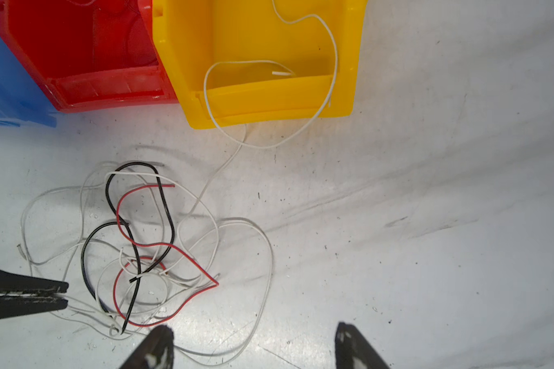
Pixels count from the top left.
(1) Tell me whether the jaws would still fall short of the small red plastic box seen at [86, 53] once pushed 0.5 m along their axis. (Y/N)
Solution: N
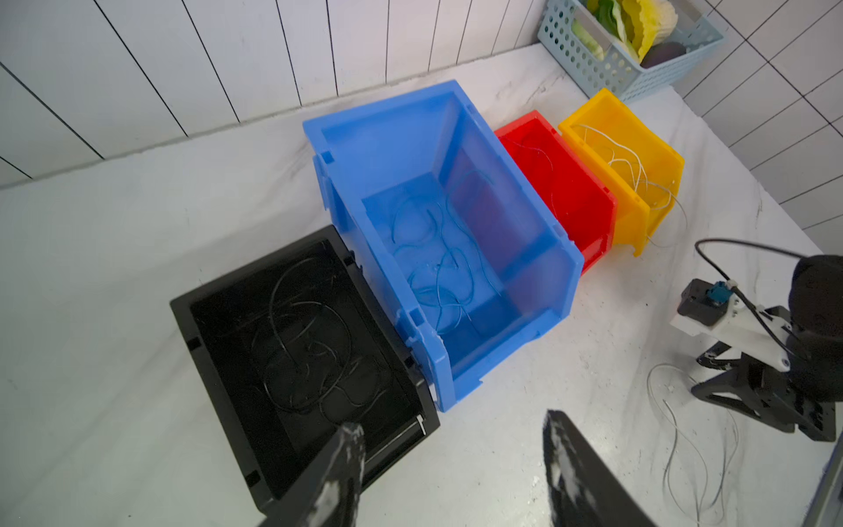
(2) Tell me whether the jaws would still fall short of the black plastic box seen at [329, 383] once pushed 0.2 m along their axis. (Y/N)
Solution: N
